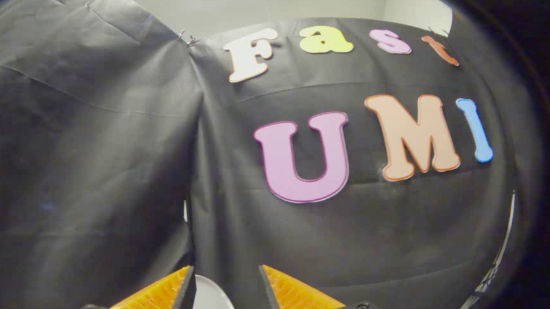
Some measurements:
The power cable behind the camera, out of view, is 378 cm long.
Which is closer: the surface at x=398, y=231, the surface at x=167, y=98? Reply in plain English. Of the surface at x=398, y=231 and the surface at x=167, y=98, the lower depth value goes to the surface at x=398, y=231.
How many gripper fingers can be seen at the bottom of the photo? There are two gripper fingers.
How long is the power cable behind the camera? 378 cm
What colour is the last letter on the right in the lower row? Blue
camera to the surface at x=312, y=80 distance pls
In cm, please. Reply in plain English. From the viewpoint of this photo, the surface at x=312, y=80 is 71.2 cm away.
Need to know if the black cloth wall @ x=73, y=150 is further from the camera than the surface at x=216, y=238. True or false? False.
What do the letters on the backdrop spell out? Fast UMI
